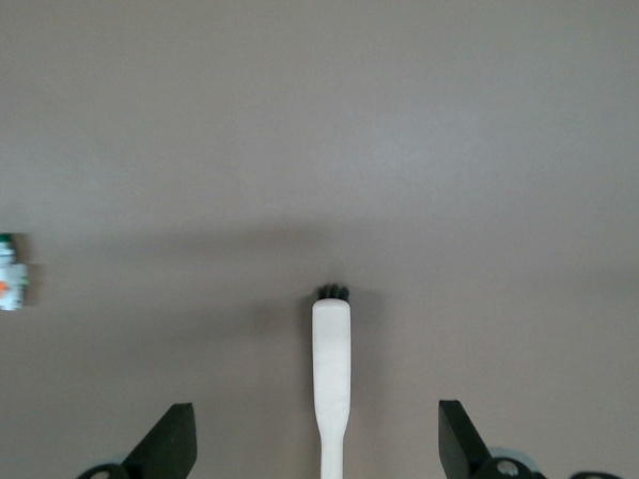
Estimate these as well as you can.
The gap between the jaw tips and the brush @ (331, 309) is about 24 centimetres.
